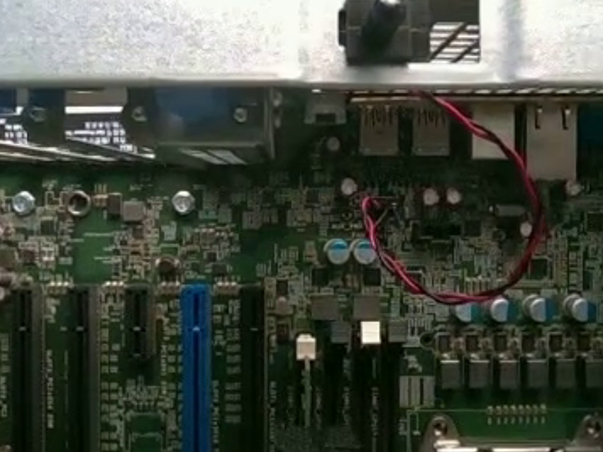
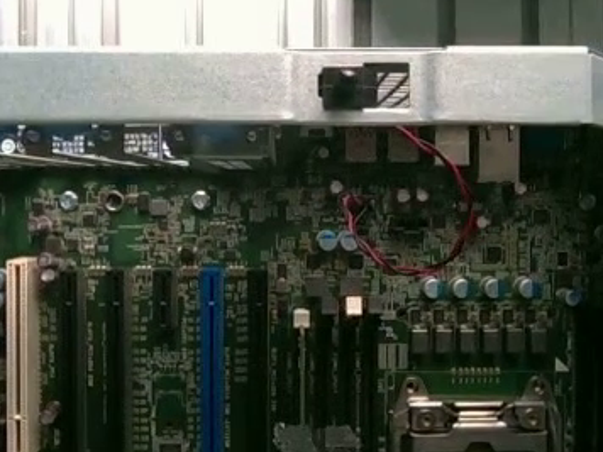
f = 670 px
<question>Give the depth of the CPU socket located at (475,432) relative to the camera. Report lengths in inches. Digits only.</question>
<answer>11.7</answer>
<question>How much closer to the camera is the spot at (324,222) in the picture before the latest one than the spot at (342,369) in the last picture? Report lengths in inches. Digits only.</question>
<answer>2.1</answer>
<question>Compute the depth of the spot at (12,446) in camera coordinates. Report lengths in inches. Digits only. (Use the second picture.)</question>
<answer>11.2</answer>
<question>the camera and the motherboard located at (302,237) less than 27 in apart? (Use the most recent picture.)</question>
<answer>Yes.</answer>
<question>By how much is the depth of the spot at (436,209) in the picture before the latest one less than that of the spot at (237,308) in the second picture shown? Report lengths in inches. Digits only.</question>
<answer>2.2</answer>
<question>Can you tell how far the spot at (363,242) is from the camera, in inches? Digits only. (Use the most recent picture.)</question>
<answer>11.7</answer>
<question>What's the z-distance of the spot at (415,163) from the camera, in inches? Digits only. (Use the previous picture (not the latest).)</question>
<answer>9.6</answer>
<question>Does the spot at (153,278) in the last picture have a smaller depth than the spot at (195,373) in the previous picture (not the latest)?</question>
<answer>No.</answer>
